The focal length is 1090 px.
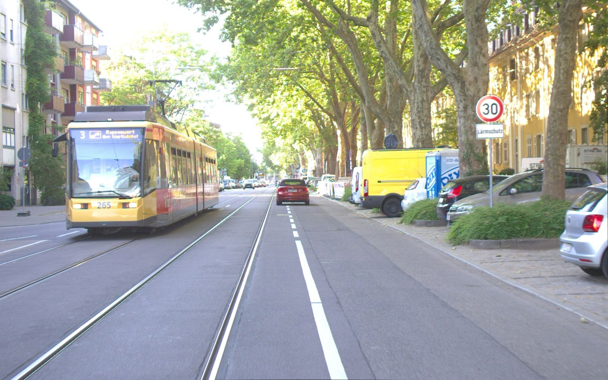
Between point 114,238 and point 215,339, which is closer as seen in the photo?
point 215,339

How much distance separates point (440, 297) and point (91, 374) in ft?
21.3

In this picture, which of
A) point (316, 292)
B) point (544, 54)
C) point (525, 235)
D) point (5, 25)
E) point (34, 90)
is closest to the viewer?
point (316, 292)

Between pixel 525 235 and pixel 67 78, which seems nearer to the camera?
pixel 525 235

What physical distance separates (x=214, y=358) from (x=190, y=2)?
117 ft

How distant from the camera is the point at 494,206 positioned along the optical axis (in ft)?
79.3

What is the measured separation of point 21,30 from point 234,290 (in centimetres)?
5282

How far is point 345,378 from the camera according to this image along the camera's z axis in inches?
320

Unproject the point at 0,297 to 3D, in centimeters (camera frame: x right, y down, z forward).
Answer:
(-390, 143, 1404)

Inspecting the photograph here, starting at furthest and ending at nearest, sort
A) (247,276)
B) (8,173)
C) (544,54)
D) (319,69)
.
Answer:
(319,69) > (544,54) > (8,173) > (247,276)

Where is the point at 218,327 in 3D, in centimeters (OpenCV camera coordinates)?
(-84, 141, 1093)

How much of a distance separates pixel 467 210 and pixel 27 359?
18517 millimetres

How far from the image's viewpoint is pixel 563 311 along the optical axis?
43.0 ft

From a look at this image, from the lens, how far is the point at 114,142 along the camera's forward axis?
91.1 feet

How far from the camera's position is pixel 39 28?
2679 inches

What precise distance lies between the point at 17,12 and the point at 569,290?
53.3 meters

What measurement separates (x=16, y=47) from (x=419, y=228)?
127 feet

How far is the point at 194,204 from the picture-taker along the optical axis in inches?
1366

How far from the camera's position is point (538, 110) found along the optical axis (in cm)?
7423

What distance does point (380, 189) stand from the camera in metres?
39.8

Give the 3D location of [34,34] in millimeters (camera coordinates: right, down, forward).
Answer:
(-16638, -9375, 67513)

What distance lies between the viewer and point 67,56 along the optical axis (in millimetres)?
69519

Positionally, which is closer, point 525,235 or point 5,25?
point 525,235
